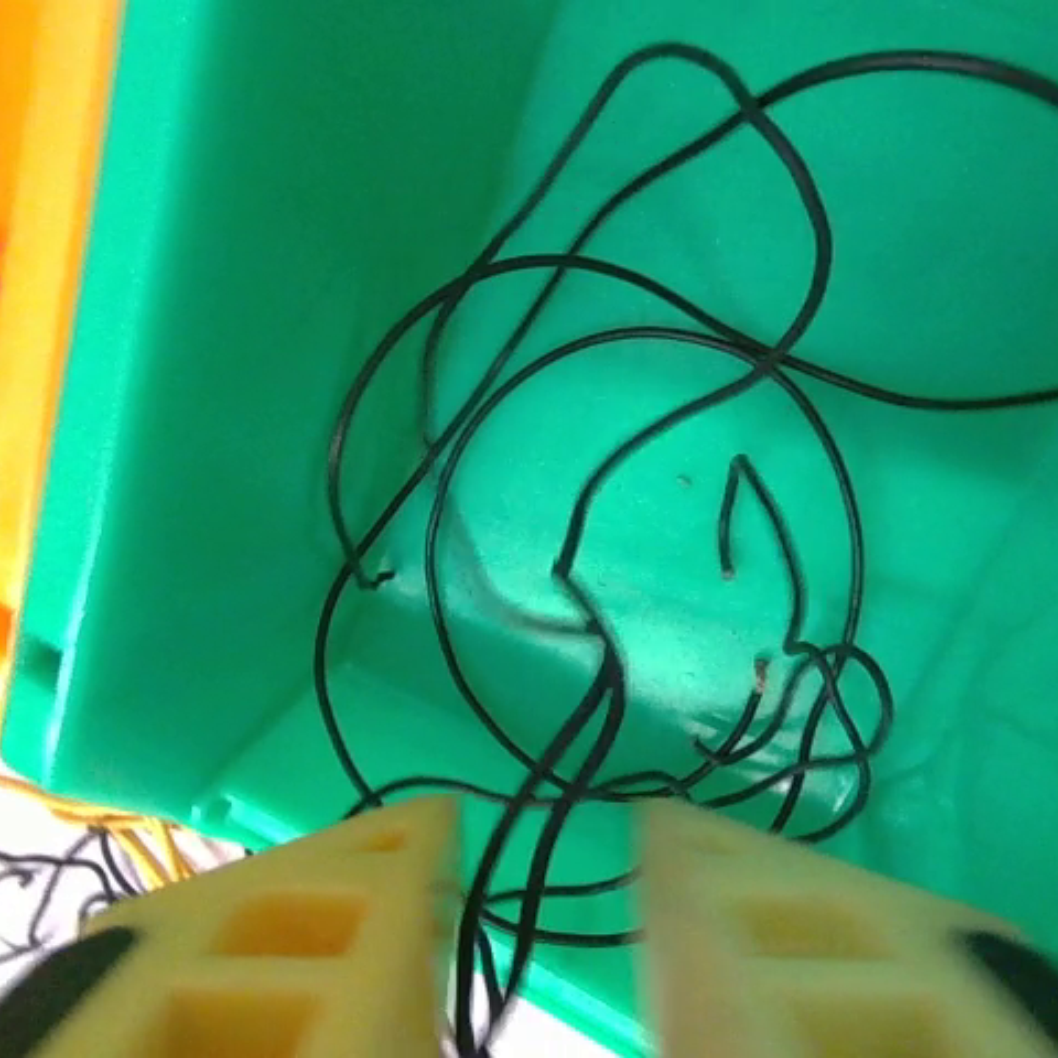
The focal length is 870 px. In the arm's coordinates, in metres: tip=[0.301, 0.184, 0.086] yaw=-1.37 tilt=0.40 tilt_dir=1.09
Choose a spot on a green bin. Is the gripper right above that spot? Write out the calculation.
Green bin: pixel (261, 265)
Where the gripper would land: (667, 640)
Offset right in the image ≈ -0.038 m
Offset up in the image ≈ 0.061 m
Image right, in the arm's axes = (cos(yaw), sin(yaw)) = (cos(-1.37), sin(-1.37)) = (0.199, -0.980)
Image up, in the arm's axes = (-sin(yaw), cos(yaw)) = (0.980, 0.199)
Move = offset right × image right + offset up × image up = -0.038 × (0.199, -0.980) + 0.061 × (0.980, 0.199) = (0.052, 0.049) m
Goal = tip + move = (0.301, 0.184) + (0.052, 0.049) = (0.353, 0.233) m
Distance to move = √(0.052² + 0.049²) = 0.071 m
Lined up (within 0.02 m)? 0.071 ≥ 0.02, so no
